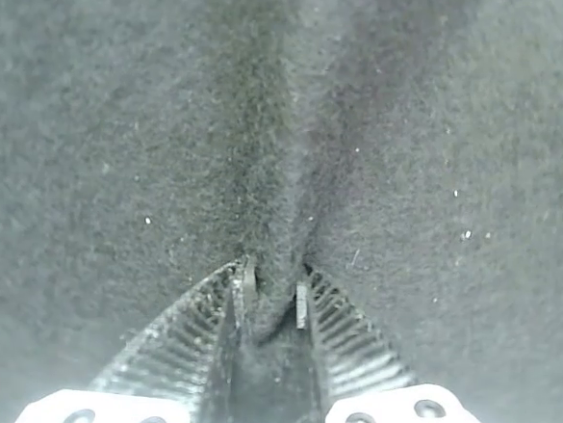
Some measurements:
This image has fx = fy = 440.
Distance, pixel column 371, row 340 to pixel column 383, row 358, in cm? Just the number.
0.5

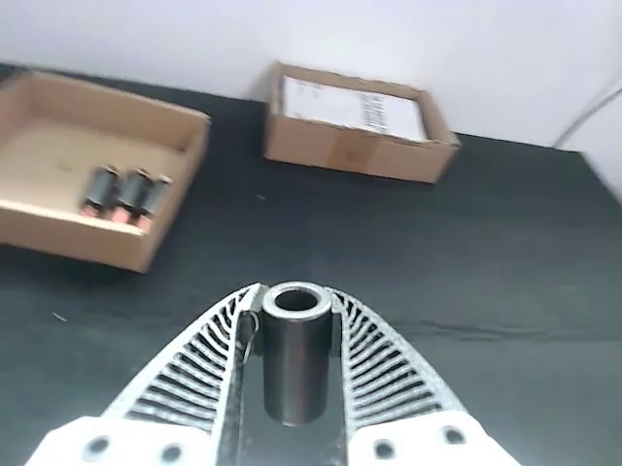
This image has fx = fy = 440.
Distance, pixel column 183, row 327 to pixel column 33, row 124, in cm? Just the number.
24.3

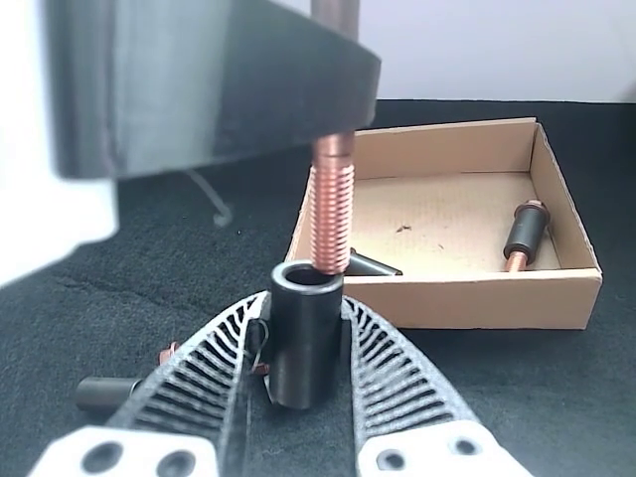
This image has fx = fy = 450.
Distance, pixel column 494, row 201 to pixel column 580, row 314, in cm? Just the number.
11.5

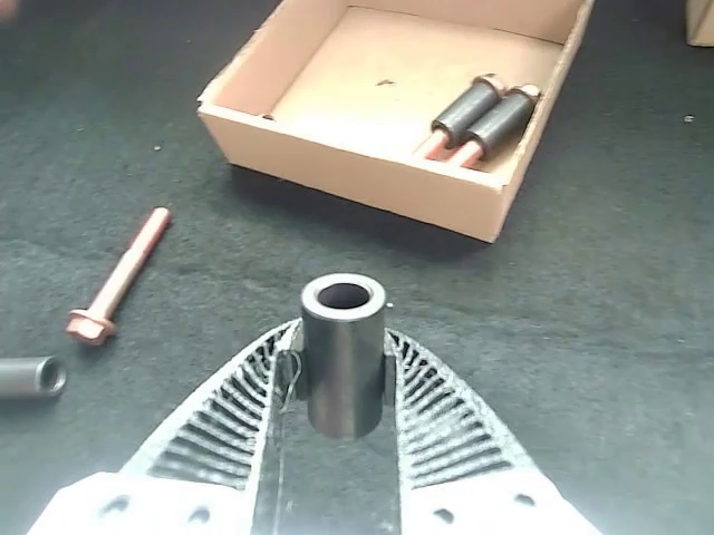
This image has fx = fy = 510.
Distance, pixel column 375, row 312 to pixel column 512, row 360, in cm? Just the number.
12.1

